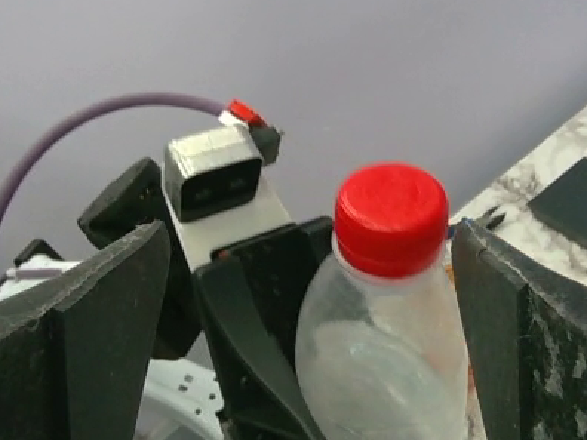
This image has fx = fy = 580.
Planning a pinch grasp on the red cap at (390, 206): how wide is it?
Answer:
2.9 centimetres
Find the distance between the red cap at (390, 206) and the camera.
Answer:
15.1 centimetres
